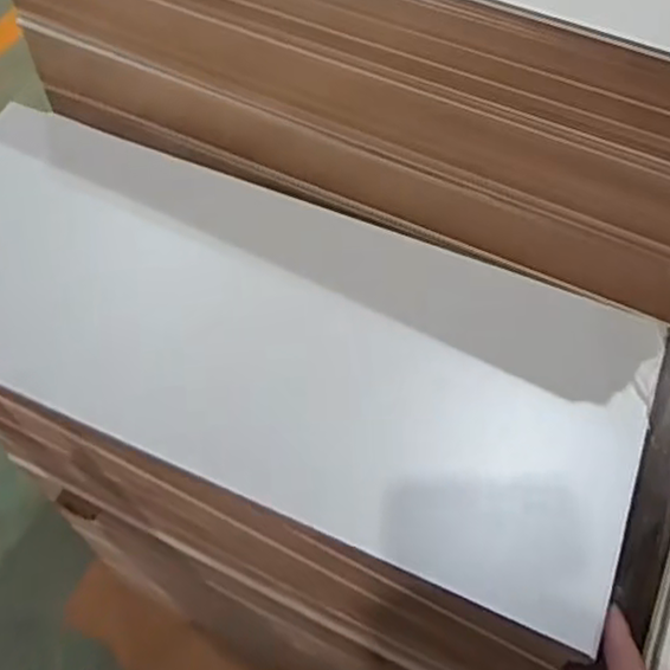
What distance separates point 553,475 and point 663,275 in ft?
0.467

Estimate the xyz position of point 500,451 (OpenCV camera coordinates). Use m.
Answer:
(0.111, 0.078, 0.562)

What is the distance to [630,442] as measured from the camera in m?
0.507

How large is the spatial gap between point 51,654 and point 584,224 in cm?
116.7

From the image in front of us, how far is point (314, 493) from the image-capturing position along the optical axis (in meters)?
0.620

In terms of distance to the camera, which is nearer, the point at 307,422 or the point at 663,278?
the point at 663,278

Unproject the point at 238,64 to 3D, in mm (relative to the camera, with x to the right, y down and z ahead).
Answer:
(-66, -186, 531)

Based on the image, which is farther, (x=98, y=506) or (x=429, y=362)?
(x=98, y=506)

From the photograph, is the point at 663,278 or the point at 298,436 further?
the point at 298,436

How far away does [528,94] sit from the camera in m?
0.462

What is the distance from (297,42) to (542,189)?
18.2 cm

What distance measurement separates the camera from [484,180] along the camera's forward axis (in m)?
0.524

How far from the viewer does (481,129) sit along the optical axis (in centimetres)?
49.7

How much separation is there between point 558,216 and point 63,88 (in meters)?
0.404

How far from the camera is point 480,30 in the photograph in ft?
1.462

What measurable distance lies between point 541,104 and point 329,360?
0.259 meters

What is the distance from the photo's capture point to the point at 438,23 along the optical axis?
0.452 m

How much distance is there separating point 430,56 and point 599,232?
154 millimetres

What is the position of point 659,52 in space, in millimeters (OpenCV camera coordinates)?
(163, -143, 406)

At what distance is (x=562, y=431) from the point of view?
1.740 ft

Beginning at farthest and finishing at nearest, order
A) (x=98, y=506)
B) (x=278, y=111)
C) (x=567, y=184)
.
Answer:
(x=98, y=506) → (x=278, y=111) → (x=567, y=184)

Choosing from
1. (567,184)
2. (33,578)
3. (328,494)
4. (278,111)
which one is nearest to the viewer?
(567,184)

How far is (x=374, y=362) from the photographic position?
616mm
